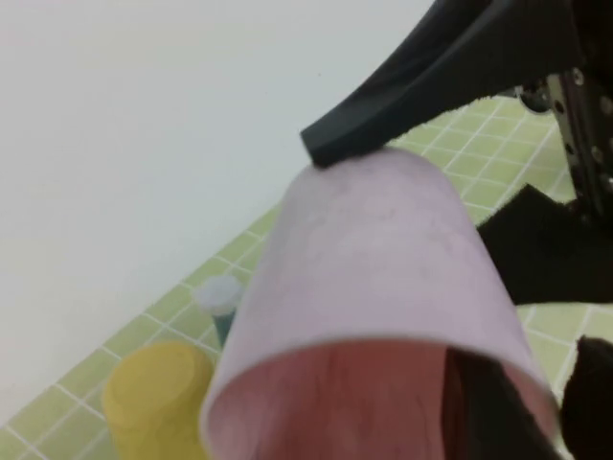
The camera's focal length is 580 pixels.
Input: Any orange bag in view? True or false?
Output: False.
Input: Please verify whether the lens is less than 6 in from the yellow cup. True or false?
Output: False.
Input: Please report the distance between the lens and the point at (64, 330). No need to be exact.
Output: 20 in.
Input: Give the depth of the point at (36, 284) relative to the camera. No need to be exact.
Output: 18 in.
